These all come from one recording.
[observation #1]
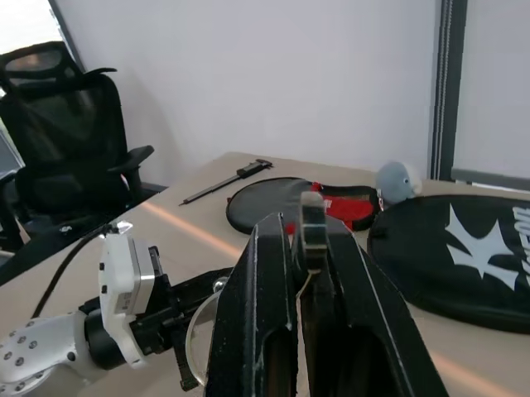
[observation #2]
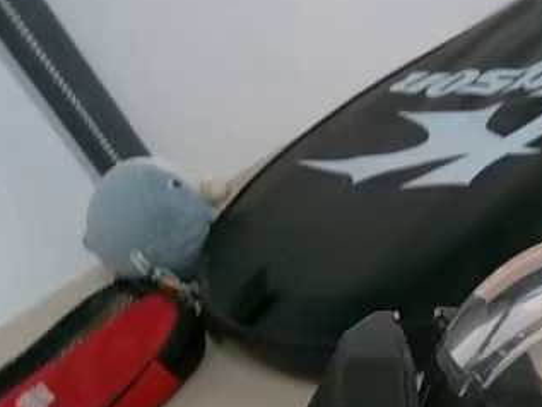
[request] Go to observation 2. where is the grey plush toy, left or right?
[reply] left
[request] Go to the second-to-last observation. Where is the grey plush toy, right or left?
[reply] right
